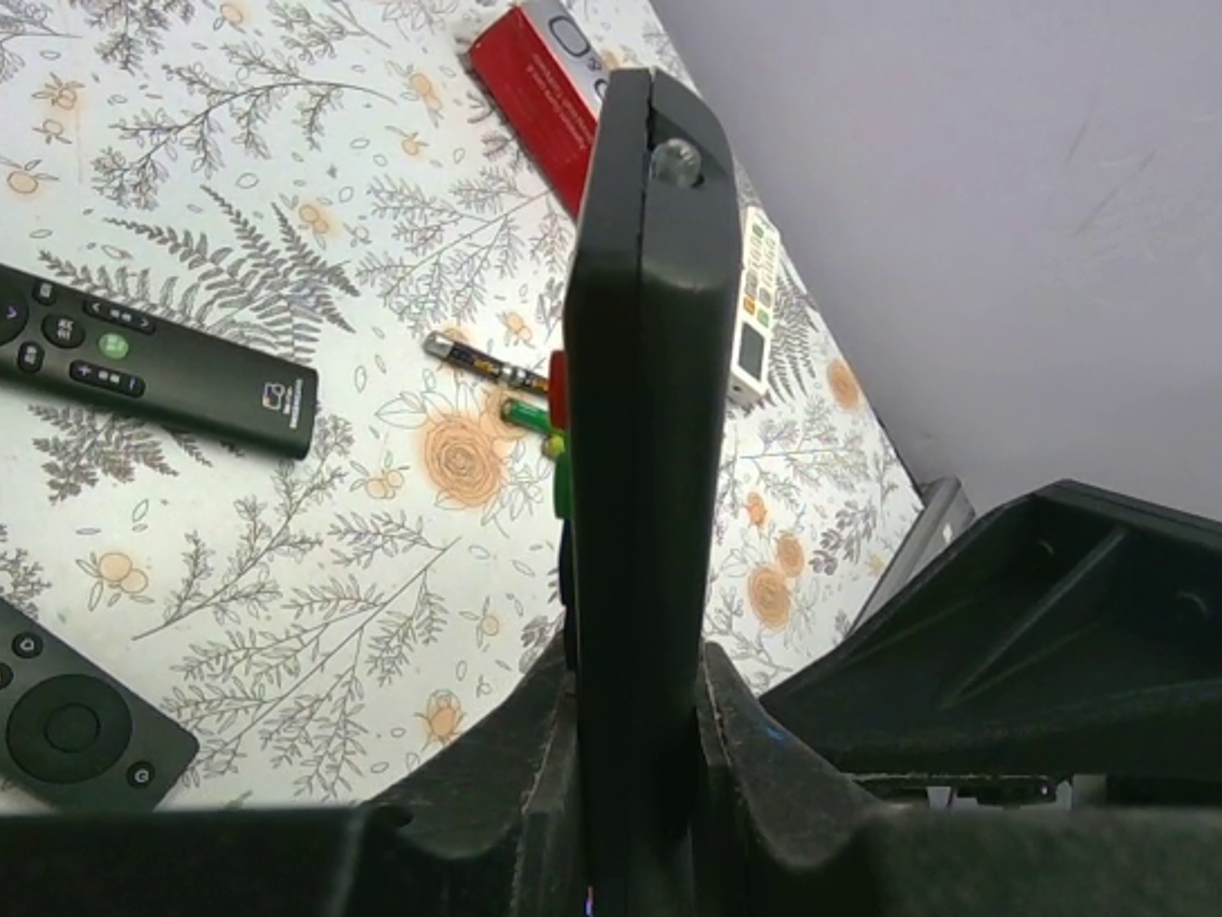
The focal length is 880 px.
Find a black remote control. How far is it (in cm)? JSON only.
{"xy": [23, 327], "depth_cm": 27.7}
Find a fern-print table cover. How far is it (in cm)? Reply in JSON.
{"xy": [288, 178], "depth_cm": 37.8}
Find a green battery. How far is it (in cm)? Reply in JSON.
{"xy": [517, 414], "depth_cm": 42.8}
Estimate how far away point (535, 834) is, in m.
0.069
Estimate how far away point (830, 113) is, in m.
0.644
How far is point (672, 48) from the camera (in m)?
0.628
